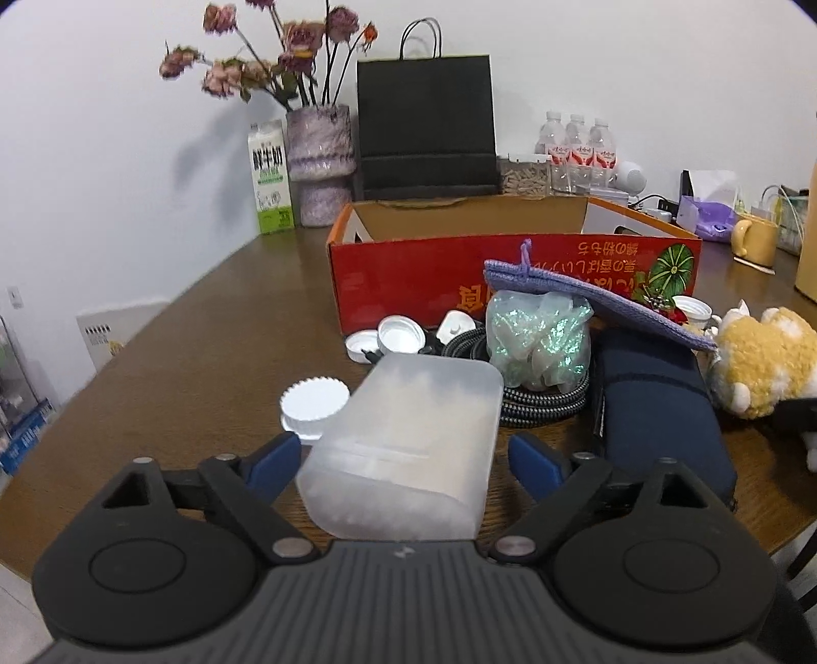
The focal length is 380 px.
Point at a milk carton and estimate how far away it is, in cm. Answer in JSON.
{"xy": [268, 155], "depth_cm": 65.4}
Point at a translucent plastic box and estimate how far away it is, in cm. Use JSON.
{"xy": [401, 464], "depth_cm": 12.1}
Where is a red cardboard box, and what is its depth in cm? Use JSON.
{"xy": [412, 259], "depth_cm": 26.1}
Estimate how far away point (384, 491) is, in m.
0.114
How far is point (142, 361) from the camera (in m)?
0.283
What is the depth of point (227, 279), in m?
0.467
